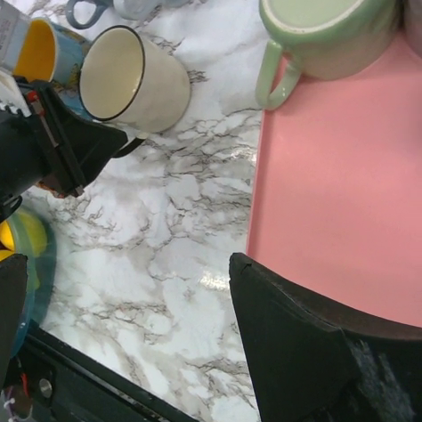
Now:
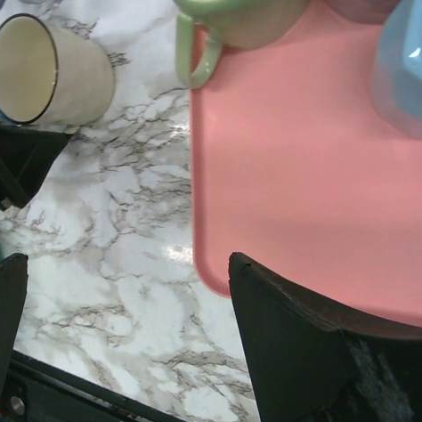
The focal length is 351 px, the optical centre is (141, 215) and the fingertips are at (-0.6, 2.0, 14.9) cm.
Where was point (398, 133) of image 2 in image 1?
out of view
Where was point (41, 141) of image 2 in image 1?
[106, 136]
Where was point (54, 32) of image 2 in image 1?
[145, 44]
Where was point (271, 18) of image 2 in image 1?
[354, 53]
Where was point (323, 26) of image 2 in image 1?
[402, 65]
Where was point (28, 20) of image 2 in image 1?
[124, 32]
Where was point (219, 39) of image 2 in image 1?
[299, 67]
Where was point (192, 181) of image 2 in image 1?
[253, 195]
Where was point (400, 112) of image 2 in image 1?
out of view
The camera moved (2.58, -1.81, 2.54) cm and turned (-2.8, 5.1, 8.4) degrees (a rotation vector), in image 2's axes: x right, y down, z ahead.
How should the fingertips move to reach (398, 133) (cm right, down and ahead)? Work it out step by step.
In image 1: out of view, so can't triangulate
Estimated depth: about 23.8 cm
Right of the camera: about 17.7 cm
Down from the camera: about -5.7 cm
Offset = (right, down, depth) - fingertips = (17.7, -5.7, 23.8) - (-0.6, 2.0, 14.9) = (18.3, -7.7, 8.9) cm
Would closing now pinch that exact spot? no
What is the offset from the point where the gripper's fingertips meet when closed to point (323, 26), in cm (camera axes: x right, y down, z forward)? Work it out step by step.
In image 1: (402, 65)
Lens distortion: too large to triangulate
Estimated depth: about 25.0 cm
Right of the camera: about 13.2 cm
Down from the camera: about -13.7 cm
Offset = (right, down, depth) - fingertips = (13.2, -13.7, 25.0) - (-0.6, 2.0, 14.9) = (13.8, -15.7, 10.1) cm
Would closing now pinch that exact spot? no
